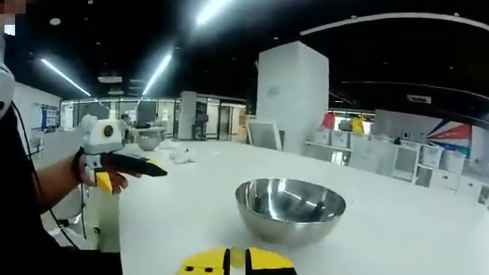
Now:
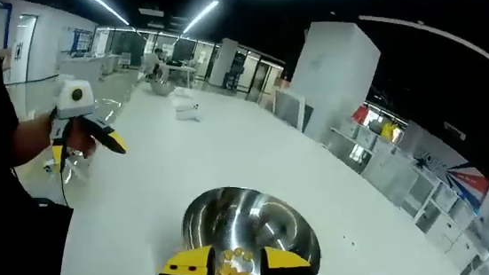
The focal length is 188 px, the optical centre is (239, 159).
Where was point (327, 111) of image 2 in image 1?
[297, 129]
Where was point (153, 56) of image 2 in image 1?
[121, 122]
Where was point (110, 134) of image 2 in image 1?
[148, 161]
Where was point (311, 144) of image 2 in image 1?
[297, 157]
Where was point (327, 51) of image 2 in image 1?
[280, 75]
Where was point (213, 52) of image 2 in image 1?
[175, 108]
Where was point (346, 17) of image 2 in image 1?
[289, 37]
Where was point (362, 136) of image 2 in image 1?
[336, 138]
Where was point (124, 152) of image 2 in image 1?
[167, 169]
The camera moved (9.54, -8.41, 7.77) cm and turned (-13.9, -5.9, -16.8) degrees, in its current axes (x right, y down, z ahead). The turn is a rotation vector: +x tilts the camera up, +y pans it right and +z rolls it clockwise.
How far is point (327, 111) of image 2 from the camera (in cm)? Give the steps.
Same point in image 1: (297, 129)
Lens distortion: too large to triangulate
Depth by eye: about 267.5 cm
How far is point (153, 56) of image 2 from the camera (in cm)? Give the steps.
Same point in image 1: (121, 122)
Lens distortion: too large to triangulate
Depth by eye: about 497.8 cm
